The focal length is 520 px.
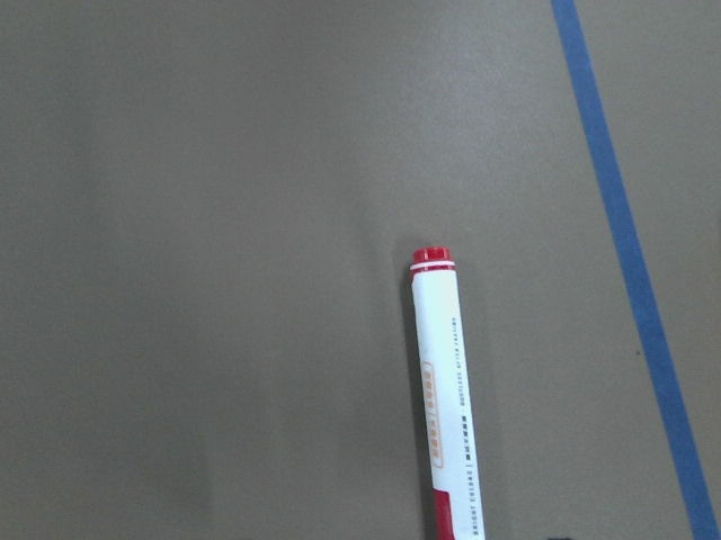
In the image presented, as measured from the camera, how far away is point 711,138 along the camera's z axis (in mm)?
204

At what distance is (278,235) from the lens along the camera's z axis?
191mm

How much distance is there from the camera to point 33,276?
18.4 cm

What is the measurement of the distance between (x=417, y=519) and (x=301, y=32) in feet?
0.607

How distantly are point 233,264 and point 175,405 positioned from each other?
53 mm

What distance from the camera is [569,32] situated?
0.690 feet

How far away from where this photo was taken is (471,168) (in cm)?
20.0

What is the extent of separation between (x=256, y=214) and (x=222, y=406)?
0.227ft

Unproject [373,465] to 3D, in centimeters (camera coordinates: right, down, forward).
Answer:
(0.4, 6.7, 18.0)

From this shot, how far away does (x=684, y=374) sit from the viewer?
0.189m

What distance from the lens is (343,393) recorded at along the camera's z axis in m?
0.183

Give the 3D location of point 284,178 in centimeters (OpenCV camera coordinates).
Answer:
(-2.8, -3.5, 19.4)

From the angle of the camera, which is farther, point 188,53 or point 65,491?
point 188,53

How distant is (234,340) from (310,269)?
0.037 meters

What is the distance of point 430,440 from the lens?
171 mm

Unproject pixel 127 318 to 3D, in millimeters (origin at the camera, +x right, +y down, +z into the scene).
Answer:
(-82, 16, 184)

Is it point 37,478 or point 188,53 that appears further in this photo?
point 188,53

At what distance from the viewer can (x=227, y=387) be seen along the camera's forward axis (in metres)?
0.182

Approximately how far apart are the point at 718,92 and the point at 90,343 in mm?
257

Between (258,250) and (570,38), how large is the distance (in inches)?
5.91
